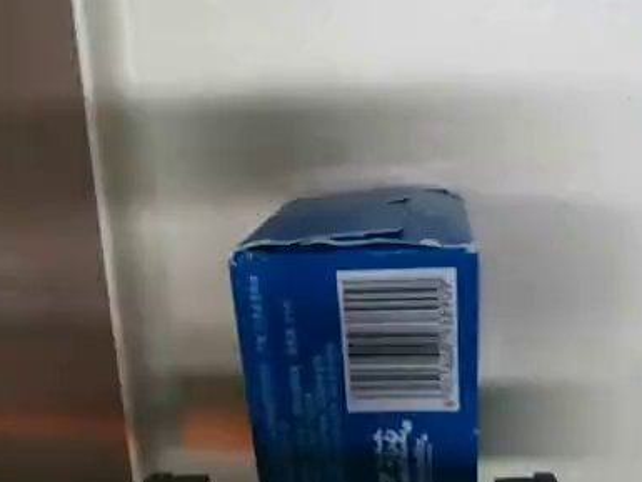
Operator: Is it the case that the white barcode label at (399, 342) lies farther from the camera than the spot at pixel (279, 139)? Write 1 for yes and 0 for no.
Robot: 0
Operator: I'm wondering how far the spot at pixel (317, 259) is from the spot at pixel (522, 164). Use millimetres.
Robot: 79 mm
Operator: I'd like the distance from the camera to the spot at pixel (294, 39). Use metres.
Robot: 0.188 m
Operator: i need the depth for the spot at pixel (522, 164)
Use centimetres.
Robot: 18.3 cm
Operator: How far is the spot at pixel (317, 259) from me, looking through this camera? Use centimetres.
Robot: 13.7 cm
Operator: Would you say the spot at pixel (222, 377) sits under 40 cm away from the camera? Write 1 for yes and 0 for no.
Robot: 1
